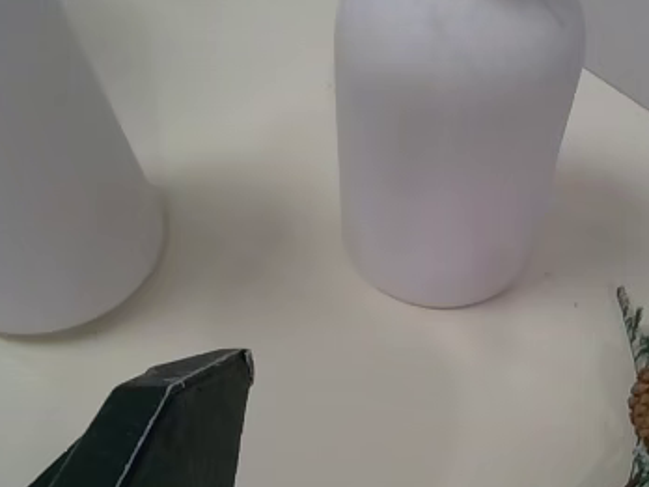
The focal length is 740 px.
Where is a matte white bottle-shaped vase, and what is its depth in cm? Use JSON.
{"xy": [459, 40], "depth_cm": 20.6}
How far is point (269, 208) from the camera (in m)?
0.317
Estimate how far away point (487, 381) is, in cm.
27.6
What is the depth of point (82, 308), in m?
0.256
